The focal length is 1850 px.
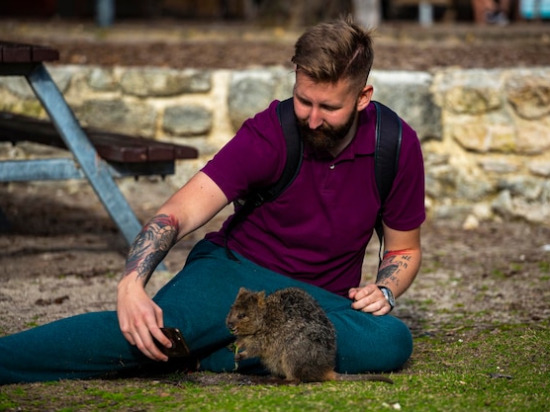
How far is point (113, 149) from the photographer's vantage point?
11273 millimetres

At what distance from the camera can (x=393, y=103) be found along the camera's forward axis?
15.4 m

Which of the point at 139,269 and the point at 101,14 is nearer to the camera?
the point at 139,269

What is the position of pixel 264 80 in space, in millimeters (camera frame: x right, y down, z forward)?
(-88, -1068, 15743)

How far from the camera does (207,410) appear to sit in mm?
6666

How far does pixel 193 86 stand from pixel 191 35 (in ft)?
20.5

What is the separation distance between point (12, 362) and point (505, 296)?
4.68 meters

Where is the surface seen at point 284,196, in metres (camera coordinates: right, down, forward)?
(0.04, -0.04, 8.05)

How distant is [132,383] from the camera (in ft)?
24.7

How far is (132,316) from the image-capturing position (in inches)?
269

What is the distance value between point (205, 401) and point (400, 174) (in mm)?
1703

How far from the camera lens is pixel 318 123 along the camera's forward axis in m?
7.73

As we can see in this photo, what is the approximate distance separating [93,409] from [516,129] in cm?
910

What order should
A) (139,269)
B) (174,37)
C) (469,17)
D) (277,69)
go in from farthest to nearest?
(469,17)
(174,37)
(277,69)
(139,269)

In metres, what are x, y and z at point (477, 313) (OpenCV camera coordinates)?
(1.15, 0.61, 10.48)

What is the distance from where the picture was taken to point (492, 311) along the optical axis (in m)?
10.5

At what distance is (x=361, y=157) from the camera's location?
8.12m

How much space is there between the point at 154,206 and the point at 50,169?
4540mm

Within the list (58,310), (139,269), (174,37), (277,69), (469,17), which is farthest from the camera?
(469,17)

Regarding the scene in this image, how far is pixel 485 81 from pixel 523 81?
354 mm

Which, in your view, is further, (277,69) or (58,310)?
(277,69)

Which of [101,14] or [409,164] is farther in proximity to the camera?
[101,14]

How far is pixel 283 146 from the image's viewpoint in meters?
7.95
